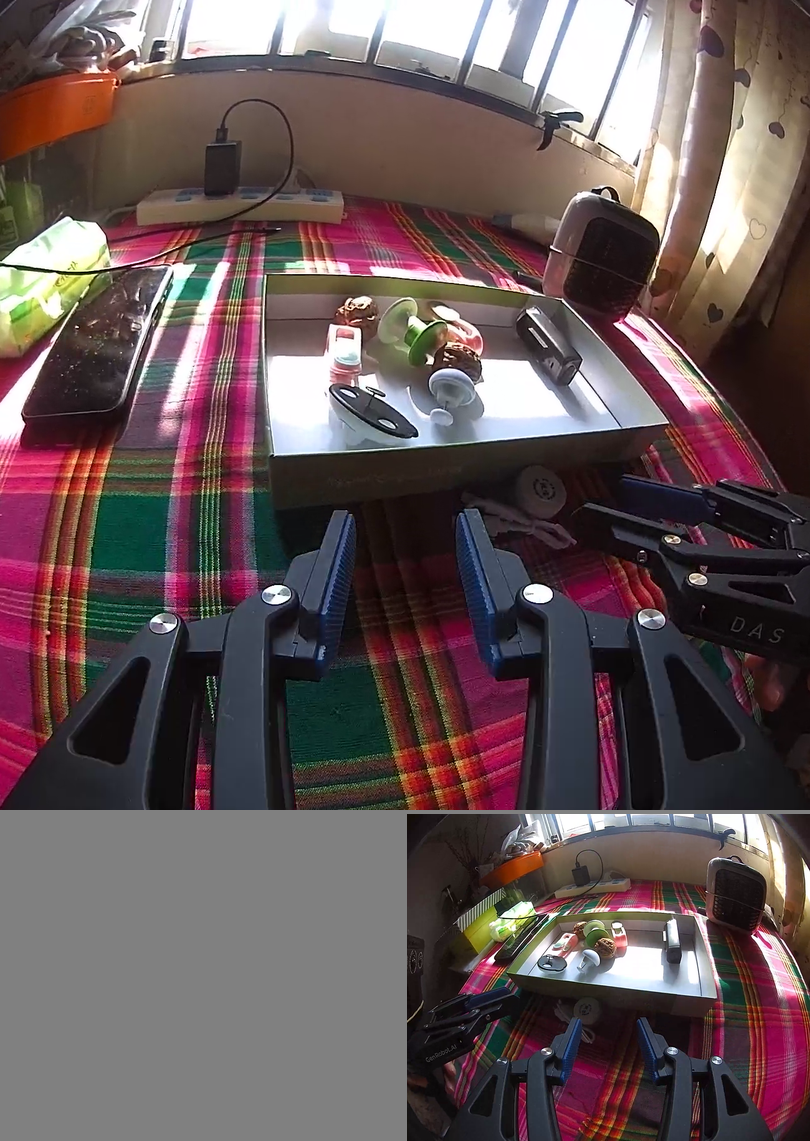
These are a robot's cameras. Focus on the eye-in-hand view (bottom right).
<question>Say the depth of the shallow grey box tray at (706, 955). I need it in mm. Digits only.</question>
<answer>142</answer>
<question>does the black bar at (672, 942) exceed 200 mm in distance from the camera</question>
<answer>Nope</answer>
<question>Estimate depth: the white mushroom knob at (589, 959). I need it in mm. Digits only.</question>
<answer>190</answer>
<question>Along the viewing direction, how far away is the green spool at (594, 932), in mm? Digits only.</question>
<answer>207</answer>
